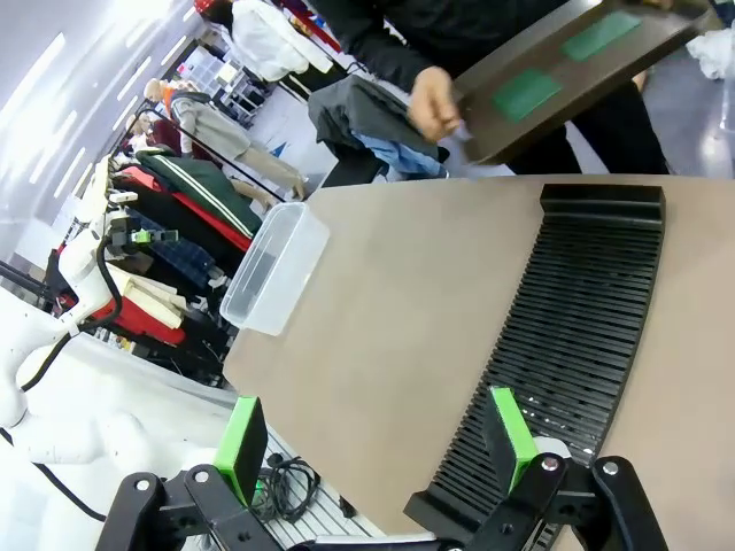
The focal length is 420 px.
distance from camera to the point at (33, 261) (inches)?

199.2 inches from the camera.

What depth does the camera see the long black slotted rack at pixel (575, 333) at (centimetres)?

It's roughly 44.5 centimetres from the lens.

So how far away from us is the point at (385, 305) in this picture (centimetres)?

The depth is 74.6 centimetres.

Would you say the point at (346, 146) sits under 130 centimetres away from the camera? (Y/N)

N

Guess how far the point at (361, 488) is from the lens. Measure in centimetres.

58.7 centimetres or so.

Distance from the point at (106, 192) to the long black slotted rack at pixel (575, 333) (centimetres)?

It comes to 204.1 centimetres.

